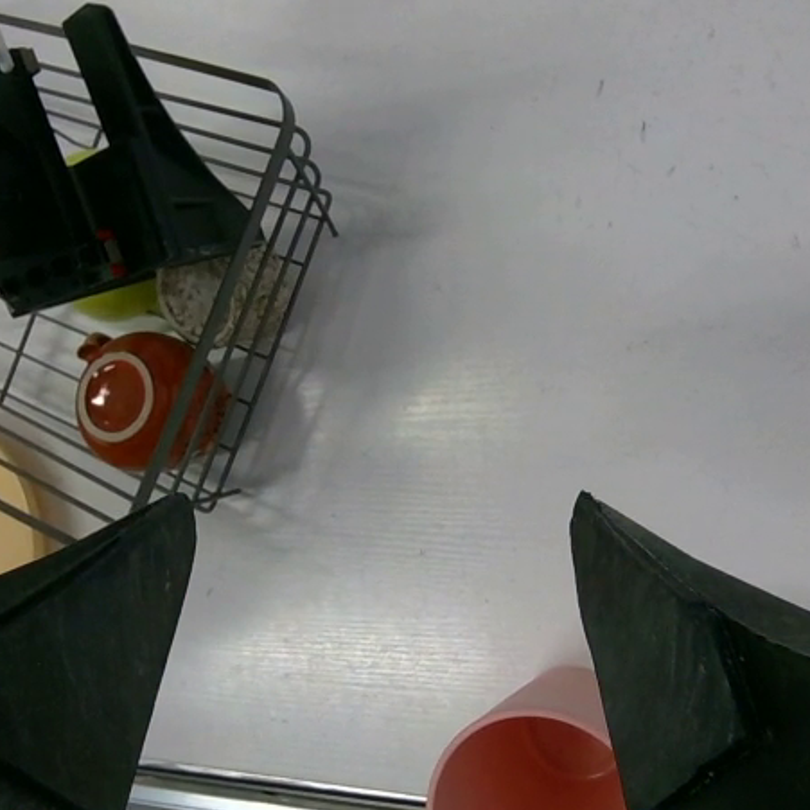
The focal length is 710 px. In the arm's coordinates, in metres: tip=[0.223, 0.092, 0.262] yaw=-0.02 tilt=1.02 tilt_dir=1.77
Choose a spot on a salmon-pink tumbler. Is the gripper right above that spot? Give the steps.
Salmon-pink tumbler: at (527, 785)
Going straight down, the gripper lands at: (557, 508)
Offset right in the image ≈ -0.010 m
Offset up in the image ≈ -0.132 m
Image right, in the arm's axes = (cos(yaw), sin(yaw)) = (cos(-0.02), sin(-0.02)) = (1.000, -0.020)
Image up, in the arm's axes = (-sin(yaw), cos(yaw)) = (0.020, 1.000)
Move = offset right · image right + offset up · image up = -0.010 · (1.000, -0.020) + (-0.132) · (0.020, 1.000) = (-0.013, -0.132) m
Goal = tip + move = (0.223, 0.092) + (-0.013, -0.132) = (0.210, -0.040) m
Distance to move = √((-0.013)² + (-0.132)²) = 0.133 m
Lined up (within 0.02 m)? 0.133 ≥ 0.02, so no
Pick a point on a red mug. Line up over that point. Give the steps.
Red mug: at (132, 378)
Going straight down, the gripper lands at: (557, 508)
Offset right in the image ≈ -0.214 m
Offset up in the image ≈ 0.070 m
Image right, in the arm's axes = (cos(yaw), sin(yaw)) = (cos(-0.02), sin(-0.02)) = (1.000, -0.020)
Image up, in the arm's axes = (-sin(yaw), cos(yaw)) = (0.020, 1.000)
Move = offset right · image right + offset up · image up = -0.214 · (1.000, -0.020) + 0.070 · (0.020, 1.000) = (-0.213, 0.074) m
Goal = tip + move = (0.223, 0.092) + (-0.213, 0.074) = (0.010, 0.166) m
Distance to move = √((-0.213)² + 0.074²) = 0.225 m
Lined up before the move (within 0.02 m)? 0.225 ≥ 0.02, so no
